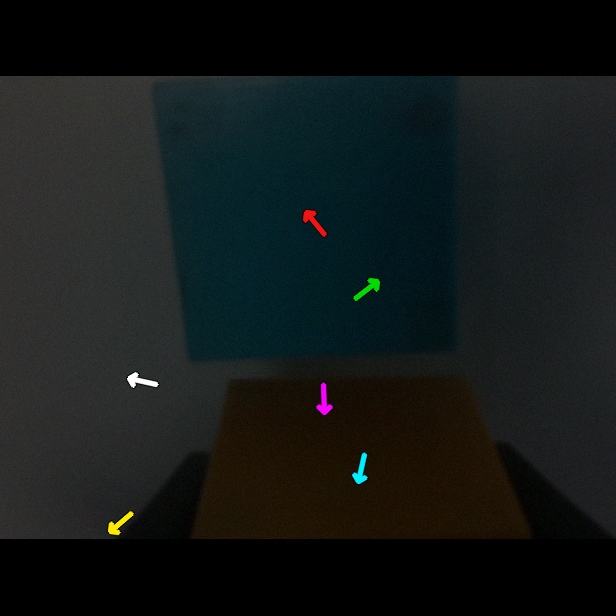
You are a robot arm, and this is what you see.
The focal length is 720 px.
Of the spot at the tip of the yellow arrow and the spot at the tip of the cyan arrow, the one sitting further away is the spot at the tip of the yellow arrow.
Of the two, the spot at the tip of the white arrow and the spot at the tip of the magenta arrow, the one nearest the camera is the spot at the tip of the magenta arrow.
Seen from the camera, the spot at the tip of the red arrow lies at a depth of 10.3 cm.
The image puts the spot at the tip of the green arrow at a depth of 10.7 cm.
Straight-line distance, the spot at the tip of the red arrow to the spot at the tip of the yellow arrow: 9.9 cm.
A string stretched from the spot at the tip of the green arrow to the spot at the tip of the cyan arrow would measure 2.9 cm.
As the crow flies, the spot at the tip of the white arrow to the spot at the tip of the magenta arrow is 5.5 cm.
